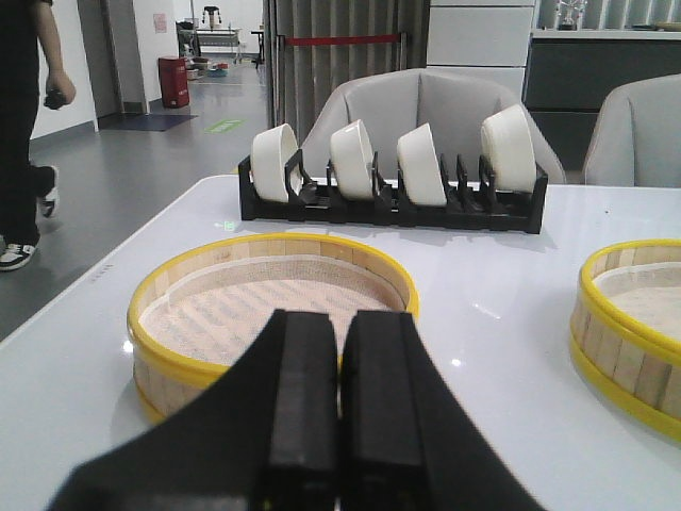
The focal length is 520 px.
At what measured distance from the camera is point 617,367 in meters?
0.374

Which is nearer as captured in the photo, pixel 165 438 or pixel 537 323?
pixel 165 438

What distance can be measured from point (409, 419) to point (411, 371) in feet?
0.046

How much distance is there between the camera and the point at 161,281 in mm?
442

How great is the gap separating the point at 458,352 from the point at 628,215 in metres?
0.456

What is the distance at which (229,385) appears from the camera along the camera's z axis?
3.33 inches

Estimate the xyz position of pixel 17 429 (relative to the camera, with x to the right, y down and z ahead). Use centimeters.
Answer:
(-21.9, 13.3, 35.5)

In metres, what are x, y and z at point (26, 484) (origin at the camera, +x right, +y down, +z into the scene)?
(-0.188, 0.151, 0.312)

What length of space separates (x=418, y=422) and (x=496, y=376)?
14.12 inches

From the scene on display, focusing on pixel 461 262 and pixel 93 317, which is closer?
pixel 93 317

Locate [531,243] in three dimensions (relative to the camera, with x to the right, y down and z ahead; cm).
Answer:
(23.8, 1.4, 65.5)

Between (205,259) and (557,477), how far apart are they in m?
0.330

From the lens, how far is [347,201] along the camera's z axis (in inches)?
28.45

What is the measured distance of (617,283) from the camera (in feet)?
1.563

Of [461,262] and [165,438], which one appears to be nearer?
[165,438]

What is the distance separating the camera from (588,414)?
37.2 cm

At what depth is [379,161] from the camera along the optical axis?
1.031 meters

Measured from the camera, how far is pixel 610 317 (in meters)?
0.376

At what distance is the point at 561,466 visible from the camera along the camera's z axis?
328mm

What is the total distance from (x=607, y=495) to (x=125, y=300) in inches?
17.19

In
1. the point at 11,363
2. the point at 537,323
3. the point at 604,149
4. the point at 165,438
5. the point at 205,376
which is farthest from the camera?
the point at 604,149

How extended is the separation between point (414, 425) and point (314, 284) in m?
0.417

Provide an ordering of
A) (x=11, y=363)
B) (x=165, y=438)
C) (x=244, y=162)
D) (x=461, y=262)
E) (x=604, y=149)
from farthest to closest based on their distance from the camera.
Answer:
1. (x=604, y=149)
2. (x=244, y=162)
3. (x=461, y=262)
4. (x=11, y=363)
5. (x=165, y=438)
